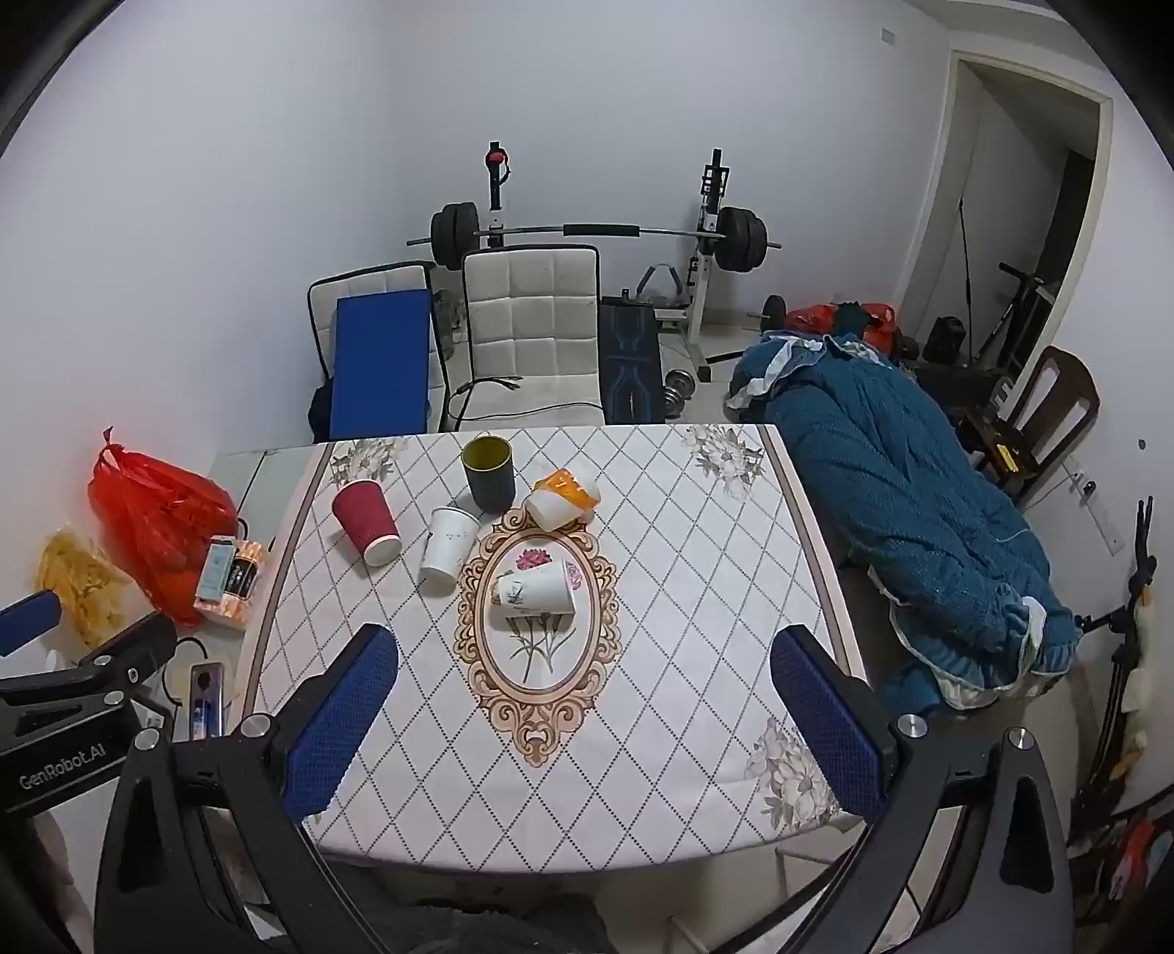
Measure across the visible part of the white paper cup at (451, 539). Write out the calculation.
Physical span ≈ 10.1 cm
Endpoints: (442, 580), (458, 509)
Span in pixels = √((458 − 442)² + (580 − 509)²) = 73 px
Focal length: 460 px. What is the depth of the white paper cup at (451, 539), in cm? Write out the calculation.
Depth = focal length × physical span ÷ span in pixels = 460 × 10.1 ÷ 73 = 63.6 cm
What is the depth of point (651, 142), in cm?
167.3
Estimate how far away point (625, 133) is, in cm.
163.4
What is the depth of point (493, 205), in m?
1.74
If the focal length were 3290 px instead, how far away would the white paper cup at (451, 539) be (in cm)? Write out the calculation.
Depth = focal length × physical span ÷ span in pixels = 3290 × 10.1 ÷ 73 = 455.2 cm
